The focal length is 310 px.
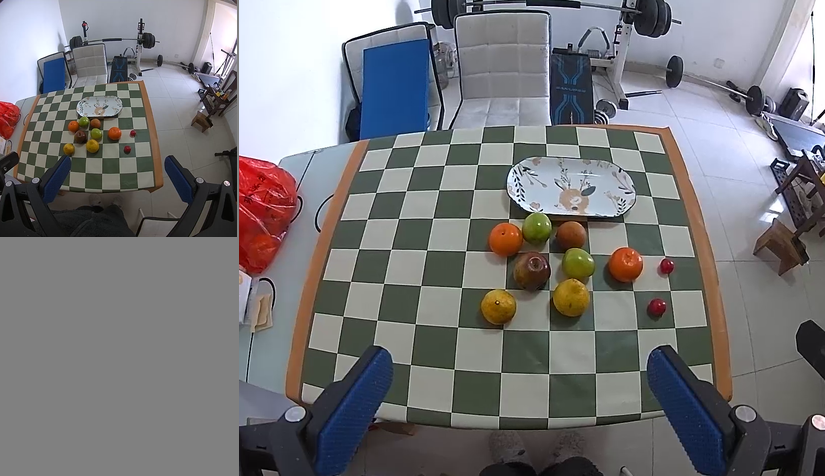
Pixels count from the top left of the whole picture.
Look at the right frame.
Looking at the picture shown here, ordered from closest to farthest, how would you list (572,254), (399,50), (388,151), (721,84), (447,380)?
(447,380)
(572,254)
(388,151)
(399,50)
(721,84)

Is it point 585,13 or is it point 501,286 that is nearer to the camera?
point 501,286

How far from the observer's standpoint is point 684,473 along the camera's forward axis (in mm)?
903

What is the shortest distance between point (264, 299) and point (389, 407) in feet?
1.363

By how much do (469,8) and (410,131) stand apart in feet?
4.045

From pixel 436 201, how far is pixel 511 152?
221 mm

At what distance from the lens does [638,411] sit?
1.493 ft

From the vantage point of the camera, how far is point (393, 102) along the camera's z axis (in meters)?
1.113

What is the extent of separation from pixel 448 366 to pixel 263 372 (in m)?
0.457

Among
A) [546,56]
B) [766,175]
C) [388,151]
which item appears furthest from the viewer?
[766,175]

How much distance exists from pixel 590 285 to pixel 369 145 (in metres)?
0.697

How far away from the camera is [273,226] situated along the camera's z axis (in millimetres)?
564

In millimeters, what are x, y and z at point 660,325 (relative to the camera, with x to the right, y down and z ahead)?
(245, 161, 535)

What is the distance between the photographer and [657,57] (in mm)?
2228

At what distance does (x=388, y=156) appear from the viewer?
73.8cm

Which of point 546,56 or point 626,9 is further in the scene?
point 626,9

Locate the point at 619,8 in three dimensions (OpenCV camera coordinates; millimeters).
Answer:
(592, -1536, 1583)

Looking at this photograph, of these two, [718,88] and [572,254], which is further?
[718,88]

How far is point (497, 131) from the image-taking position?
783 millimetres

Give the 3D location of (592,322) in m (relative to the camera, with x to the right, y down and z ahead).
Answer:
(0.109, 0.151, 0.537)

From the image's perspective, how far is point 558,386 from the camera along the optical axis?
1.572 ft

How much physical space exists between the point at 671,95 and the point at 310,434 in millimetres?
2788

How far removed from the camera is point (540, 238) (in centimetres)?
58.3
